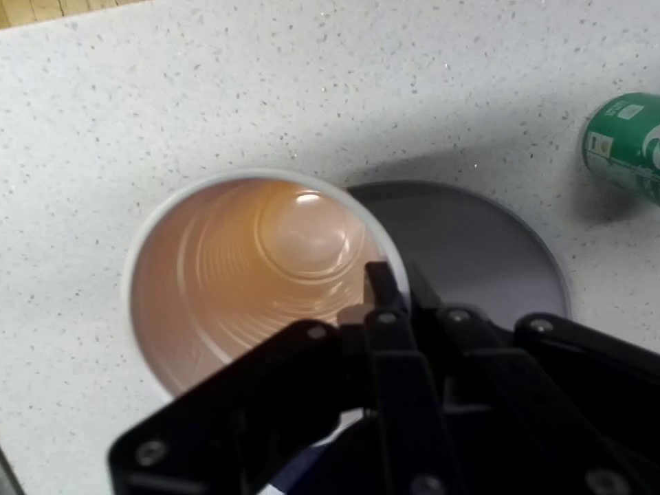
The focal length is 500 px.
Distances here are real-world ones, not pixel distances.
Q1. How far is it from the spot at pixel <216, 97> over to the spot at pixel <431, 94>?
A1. ~13.3 cm

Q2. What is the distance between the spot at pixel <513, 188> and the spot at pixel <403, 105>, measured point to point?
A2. ~9.6 cm

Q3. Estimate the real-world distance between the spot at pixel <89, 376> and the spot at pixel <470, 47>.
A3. ~34.8 cm

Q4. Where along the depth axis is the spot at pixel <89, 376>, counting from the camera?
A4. ~36.8 cm

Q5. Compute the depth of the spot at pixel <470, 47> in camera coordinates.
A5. ~30.7 cm

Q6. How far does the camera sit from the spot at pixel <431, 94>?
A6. ~31.5 cm

